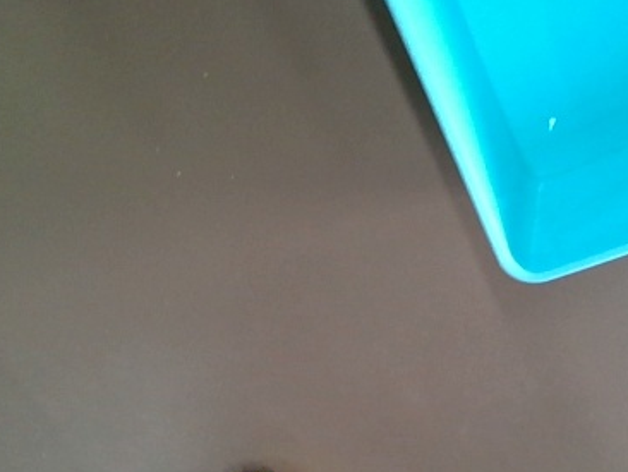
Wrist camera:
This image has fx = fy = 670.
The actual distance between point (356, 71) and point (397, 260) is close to 10.4 cm.
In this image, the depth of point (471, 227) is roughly 35.4 cm.
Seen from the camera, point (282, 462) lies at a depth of 45.8 cm.
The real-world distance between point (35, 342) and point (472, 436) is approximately 31.3 cm.
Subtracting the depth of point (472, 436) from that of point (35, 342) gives 8.1 cm.
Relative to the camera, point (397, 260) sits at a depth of 37.5 cm.
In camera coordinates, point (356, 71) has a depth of 34.5 cm.
